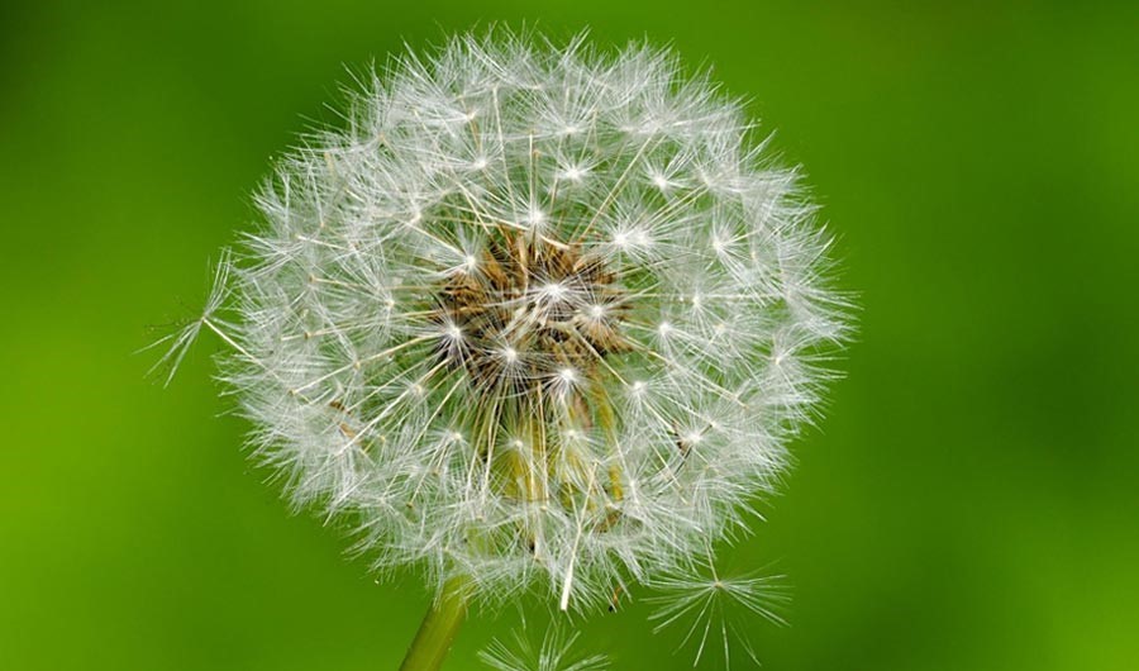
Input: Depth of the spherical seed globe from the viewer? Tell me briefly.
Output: Approximately 5.0 inches.
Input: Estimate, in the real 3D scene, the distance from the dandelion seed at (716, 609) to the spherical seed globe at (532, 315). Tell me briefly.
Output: Somewhere around 1.4 inches.
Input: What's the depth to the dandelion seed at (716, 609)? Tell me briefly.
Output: Depth: 6.0 inches.
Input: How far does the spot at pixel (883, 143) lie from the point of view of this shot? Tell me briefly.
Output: I'd estimate 7.0 inches.
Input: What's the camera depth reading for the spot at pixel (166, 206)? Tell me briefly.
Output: Somewhere near 6.8 inches.
